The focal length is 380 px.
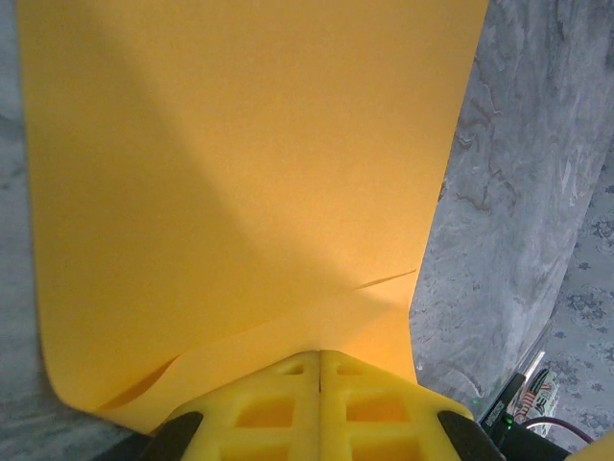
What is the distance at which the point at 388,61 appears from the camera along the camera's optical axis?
0.08 m

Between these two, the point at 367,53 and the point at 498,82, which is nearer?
the point at 367,53

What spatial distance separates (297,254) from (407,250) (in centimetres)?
4.6

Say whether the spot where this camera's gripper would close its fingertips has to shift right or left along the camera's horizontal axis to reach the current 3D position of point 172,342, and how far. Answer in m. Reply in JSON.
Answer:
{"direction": "left", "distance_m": 0.024}

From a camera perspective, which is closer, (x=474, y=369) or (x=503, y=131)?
(x=503, y=131)

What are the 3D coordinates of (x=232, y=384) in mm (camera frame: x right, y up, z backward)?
(-15, -30, -73)

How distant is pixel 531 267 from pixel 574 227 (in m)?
0.18

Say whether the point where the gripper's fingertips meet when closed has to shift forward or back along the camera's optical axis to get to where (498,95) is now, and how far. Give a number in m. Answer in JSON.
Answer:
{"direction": "forward", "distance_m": 0.042}

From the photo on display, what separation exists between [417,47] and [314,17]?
0.114ft

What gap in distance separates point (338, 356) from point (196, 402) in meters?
0.03

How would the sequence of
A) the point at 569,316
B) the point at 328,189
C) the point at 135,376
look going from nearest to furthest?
the point at 135,376
the point at 328,189
the point at 569,316

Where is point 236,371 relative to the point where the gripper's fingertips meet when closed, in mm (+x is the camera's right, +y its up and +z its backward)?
(-16, 8, 20)

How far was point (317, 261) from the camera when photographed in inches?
3.22

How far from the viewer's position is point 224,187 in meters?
0.06

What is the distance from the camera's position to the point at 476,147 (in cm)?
13.4

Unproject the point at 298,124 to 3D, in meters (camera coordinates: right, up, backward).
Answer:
(-0.002, 0.019, -0.067)

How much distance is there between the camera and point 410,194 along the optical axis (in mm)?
104

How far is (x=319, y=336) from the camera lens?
0.09m

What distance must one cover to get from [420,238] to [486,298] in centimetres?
11.9

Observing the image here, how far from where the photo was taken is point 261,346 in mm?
76

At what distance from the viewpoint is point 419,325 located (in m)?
0.14

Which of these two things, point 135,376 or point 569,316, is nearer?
point 135,376

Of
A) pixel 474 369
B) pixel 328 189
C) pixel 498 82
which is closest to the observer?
pixel 328 189

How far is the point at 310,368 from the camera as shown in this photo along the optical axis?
0.08 meters

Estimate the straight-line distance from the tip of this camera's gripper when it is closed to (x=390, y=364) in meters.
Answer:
0.04

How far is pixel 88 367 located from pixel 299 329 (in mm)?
43

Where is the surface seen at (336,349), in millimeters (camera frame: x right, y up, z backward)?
(6, -31, -98)
